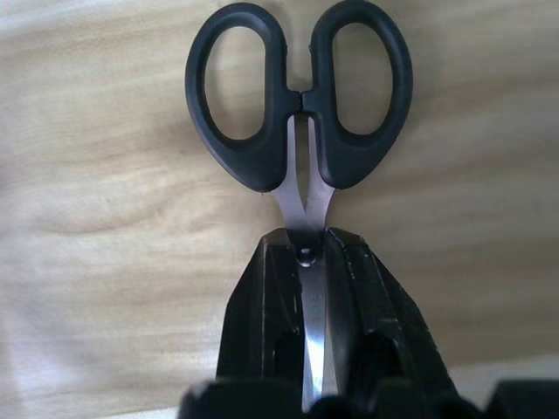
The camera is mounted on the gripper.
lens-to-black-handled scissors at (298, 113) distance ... 0.095 m
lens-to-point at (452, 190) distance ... 0.104 m
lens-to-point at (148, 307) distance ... 0.116 m
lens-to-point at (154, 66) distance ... 0.109 m
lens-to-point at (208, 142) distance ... 0.099 m
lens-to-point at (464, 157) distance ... 0.103 m
